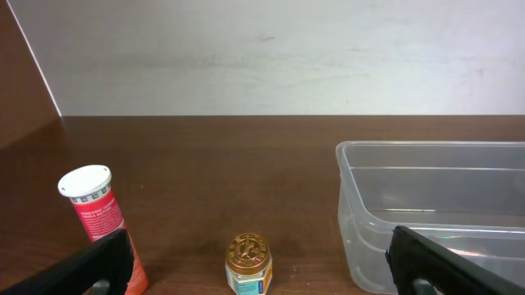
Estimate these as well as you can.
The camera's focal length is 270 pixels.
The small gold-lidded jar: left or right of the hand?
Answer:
Left.
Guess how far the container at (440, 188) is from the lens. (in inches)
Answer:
12.4 inches.
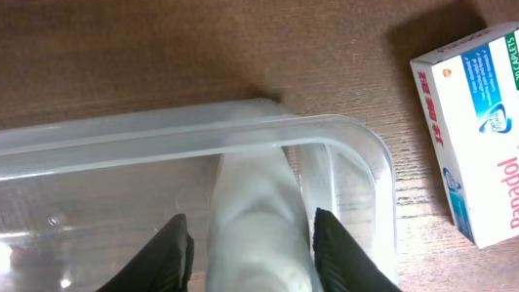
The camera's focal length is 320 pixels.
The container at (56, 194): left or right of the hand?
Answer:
Left.
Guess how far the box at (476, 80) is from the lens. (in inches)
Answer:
6.4 inches.
